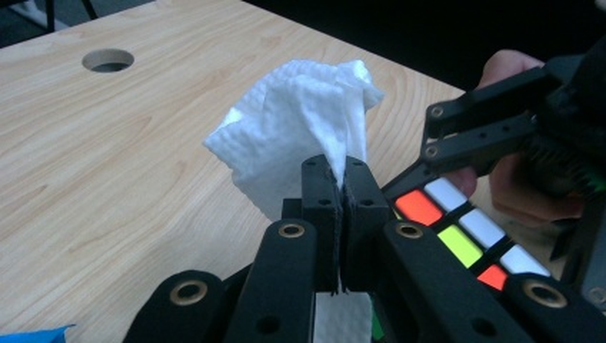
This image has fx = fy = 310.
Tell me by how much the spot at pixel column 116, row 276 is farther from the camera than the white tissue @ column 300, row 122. It's 8.2 cm farther away.
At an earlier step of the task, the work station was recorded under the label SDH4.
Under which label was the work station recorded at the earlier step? The label SDH4.
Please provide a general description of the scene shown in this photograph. A black gripper in the foreground holds a white tissue above a table with a light wood-grain surface. To the right, a cube with coloured squares is partly visible beside another black mechanical part, with a person's hand behind it. The table also has a hole in it, and a piece of blue material is visible at the lower left edge.
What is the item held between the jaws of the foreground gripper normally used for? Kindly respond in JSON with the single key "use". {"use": "wiping or cleaning"}
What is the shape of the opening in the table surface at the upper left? The opening is round.
